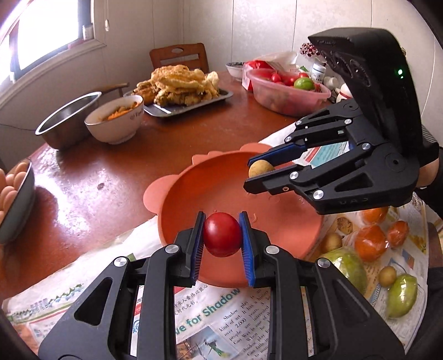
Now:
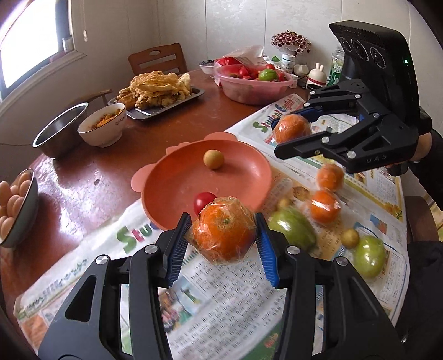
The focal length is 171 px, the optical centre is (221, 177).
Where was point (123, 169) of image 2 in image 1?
[135, 175]
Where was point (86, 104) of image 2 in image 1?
[99, 94]
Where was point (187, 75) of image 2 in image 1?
[215, 74]
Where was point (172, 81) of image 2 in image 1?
[198, 78]
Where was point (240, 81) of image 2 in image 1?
[276, 86]
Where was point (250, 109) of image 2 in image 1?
[285, 119]
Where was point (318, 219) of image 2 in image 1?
[364, 258]
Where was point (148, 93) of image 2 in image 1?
[170, 88]
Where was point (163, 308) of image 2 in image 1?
[179, 359]
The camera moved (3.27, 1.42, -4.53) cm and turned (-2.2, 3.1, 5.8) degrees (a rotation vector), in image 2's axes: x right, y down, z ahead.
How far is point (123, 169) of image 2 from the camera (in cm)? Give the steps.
Same point in image 1: (135, 175)
Lens distortion: too large to triangulate
Estimated depth ≈ 24.3 cm
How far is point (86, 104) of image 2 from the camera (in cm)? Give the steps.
Same point in image 1: (99, 94)
Lens distortion: too large to triangulate
Estimated depth ≈ 30.3 cm
